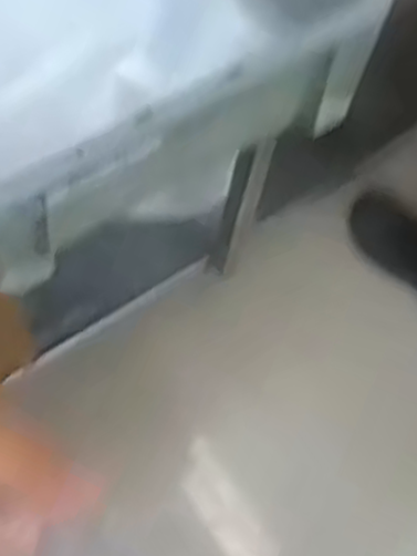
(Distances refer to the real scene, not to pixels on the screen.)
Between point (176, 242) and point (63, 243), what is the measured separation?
2.414 ft

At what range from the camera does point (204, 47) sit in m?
0.719

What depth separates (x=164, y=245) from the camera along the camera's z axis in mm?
1380

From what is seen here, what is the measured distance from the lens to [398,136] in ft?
4.999

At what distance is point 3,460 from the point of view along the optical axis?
377mm

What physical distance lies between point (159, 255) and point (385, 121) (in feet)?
1.489

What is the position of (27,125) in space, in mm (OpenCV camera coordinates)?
(-147, -124, 693)

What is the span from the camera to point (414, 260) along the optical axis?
1595mm

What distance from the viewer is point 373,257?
161.4 centimetres

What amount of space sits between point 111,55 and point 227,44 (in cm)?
9.8

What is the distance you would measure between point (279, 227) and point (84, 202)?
3.232 feet

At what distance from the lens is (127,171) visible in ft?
2.004

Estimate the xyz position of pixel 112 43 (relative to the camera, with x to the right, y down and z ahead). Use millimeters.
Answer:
(-82, -201, 732)

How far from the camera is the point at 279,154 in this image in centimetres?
150.5

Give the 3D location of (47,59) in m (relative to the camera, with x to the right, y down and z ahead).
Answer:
(-0.137, -0.186, 0.722)

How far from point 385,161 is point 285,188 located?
0.580 ft

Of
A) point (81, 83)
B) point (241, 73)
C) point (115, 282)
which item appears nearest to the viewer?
point (241, 73)

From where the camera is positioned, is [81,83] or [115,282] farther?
[115,282]

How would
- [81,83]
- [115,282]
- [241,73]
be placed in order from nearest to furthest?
[241,73] → [81,83] → [115,282]

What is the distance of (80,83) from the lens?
0.711 meters

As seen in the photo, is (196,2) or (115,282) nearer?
(196,2)

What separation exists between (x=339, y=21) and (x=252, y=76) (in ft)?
0.242
